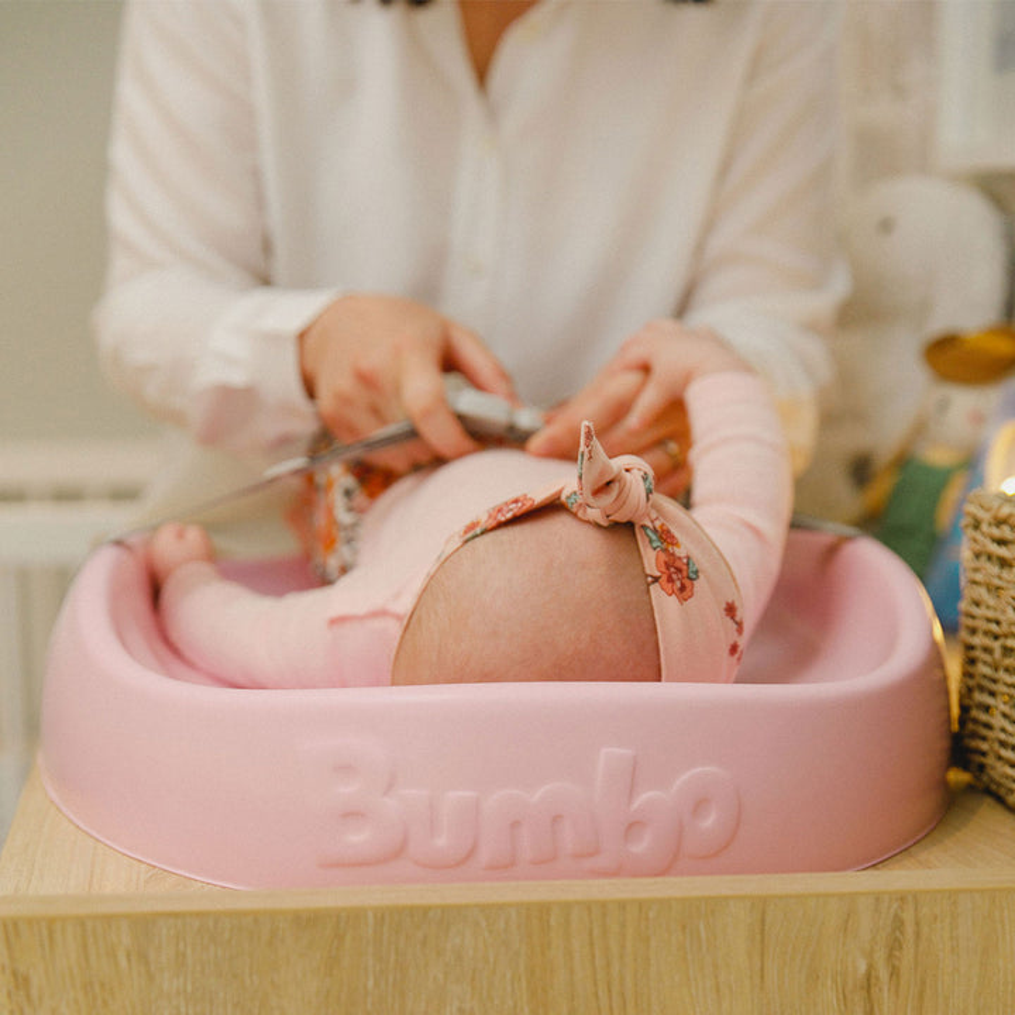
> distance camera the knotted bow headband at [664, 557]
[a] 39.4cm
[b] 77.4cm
b
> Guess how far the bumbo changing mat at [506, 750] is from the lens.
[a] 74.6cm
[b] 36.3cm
a
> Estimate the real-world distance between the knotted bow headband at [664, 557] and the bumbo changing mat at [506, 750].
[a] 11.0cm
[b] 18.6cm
a
